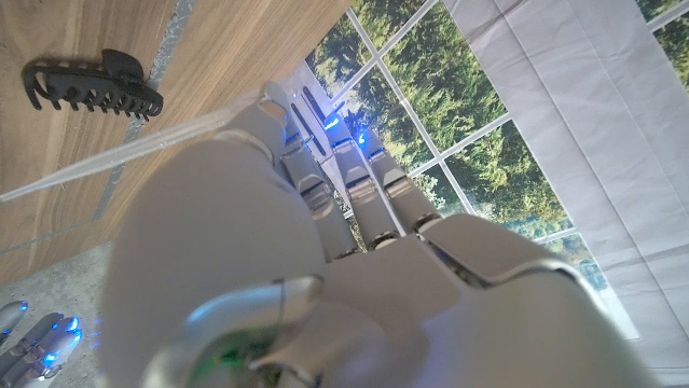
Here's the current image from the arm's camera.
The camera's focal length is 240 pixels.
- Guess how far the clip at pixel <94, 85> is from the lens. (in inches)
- roughly 8.4 in
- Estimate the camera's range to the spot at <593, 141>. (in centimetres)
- roughly 34.4 cm
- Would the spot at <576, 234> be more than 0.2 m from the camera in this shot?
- yes
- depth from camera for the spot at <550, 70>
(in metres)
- roughly 0.341 m
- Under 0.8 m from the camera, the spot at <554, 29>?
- yes
